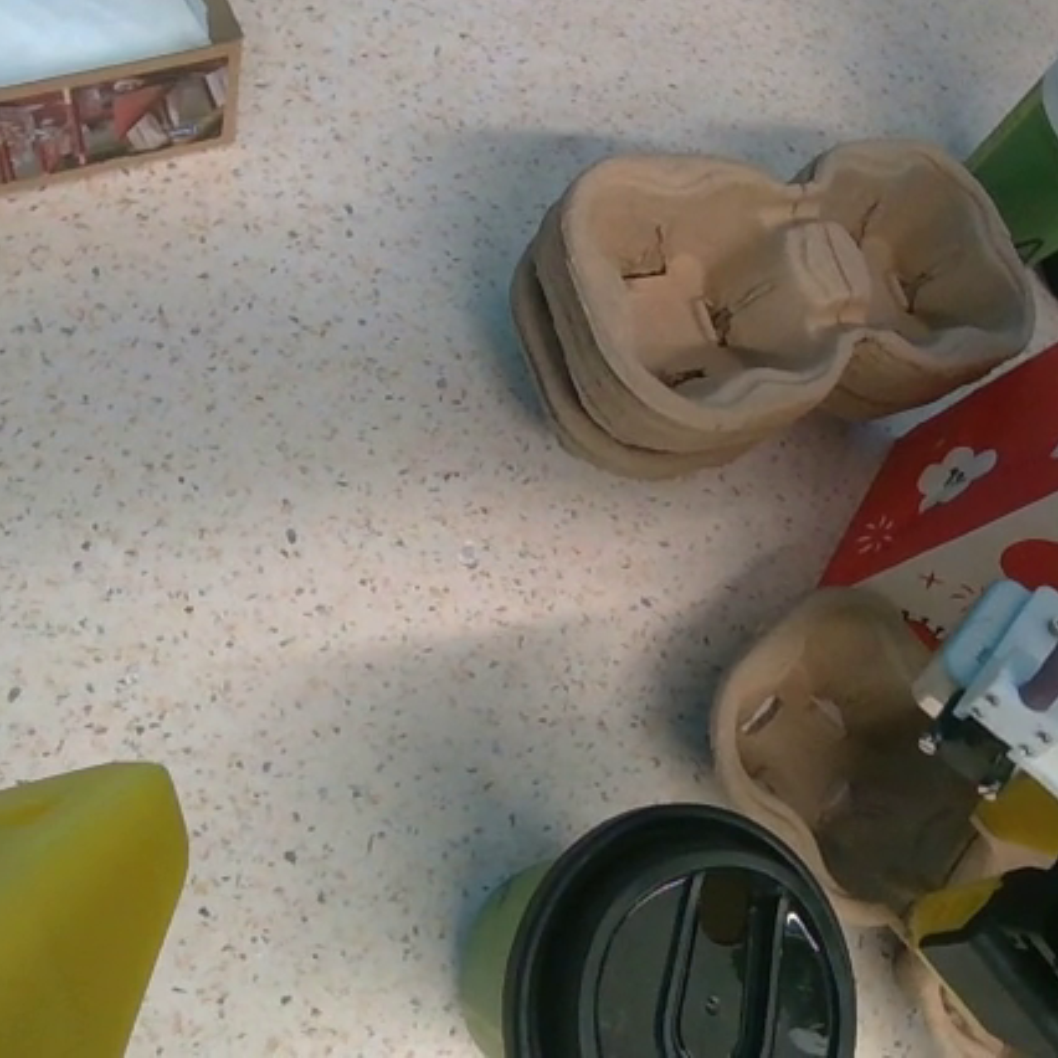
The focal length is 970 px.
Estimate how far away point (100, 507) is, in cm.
31.8
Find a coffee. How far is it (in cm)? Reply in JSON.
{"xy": [679, 942], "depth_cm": 21.9}
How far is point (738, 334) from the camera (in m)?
0.372
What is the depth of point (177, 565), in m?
0.321
